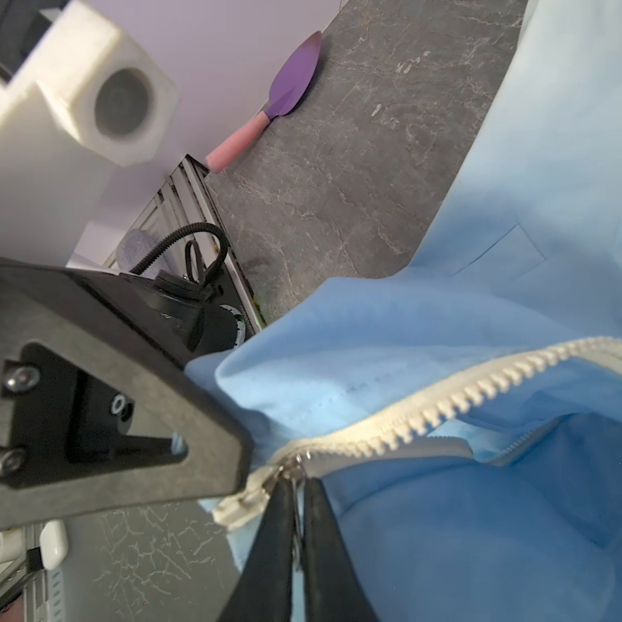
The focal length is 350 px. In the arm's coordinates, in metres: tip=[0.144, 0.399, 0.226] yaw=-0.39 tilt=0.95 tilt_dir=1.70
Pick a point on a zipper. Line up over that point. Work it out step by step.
Zipper: at (466, 398)
Where the gripper would land: (454, 449)
Gap right in the image ~ 0.045 m
Gap up in the image ~ 0.024 m
Image right, in the arm's axes = (cos(yaw), sin(yaw)) = (cos(-0.39), sin(-0.39)) = (0.925, -0.380)
Image up, in the arm's axes = (-sin(yaw), cos(yaw)) = (0.380, 0.925)
Move = gap right * image right + gap up * image up = 0.045 * (0.925, -0.380) + 0.024 * (0.380, 0.925) = (0.051, 0.005) m
Goal = tip + move = (0.144, 0.399) + (0.051, 0.005) = (0.195, 0.404) m
Distance to move = sqrt(0.051**2 + 0.005**2) = 0.051 m
Lined up before the move (within 0.02 m)? 0.051 >= 0.02, so no
